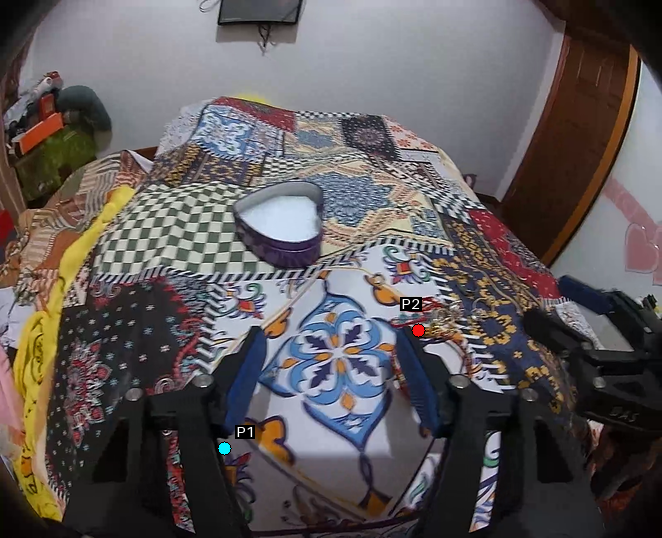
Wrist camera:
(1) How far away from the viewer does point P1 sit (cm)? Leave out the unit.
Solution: 10
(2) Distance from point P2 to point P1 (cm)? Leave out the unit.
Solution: 14
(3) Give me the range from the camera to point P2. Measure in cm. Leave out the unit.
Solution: 16
